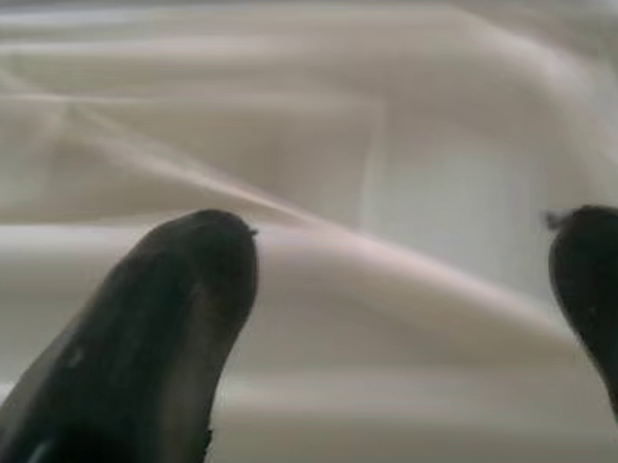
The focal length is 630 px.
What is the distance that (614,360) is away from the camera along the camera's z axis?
0.08 m

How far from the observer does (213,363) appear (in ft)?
0.28

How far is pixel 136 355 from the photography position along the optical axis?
2.61 inches

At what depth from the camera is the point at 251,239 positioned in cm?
10.2

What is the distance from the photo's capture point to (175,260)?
7.9 centimetres

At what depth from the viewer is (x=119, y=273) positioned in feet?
0.26
